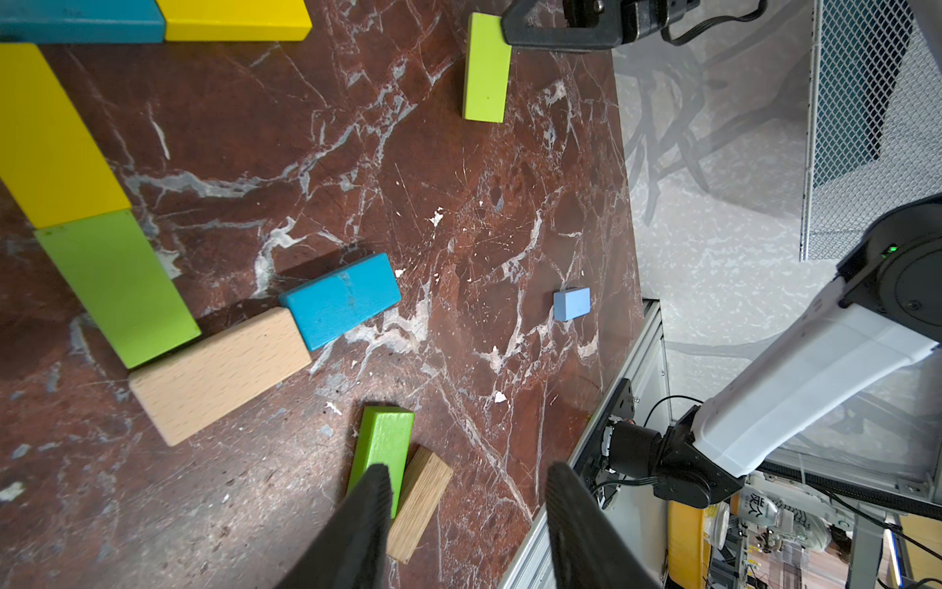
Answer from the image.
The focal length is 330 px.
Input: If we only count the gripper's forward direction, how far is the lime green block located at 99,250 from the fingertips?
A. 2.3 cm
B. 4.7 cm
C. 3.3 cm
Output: B.
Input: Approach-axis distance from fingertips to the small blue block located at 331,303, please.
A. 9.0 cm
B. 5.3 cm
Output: A.
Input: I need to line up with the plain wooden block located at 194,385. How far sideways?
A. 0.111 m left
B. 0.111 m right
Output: A.
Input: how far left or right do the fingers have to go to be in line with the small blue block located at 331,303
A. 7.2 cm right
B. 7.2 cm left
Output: B.
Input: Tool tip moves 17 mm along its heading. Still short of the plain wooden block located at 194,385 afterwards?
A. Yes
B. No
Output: A.
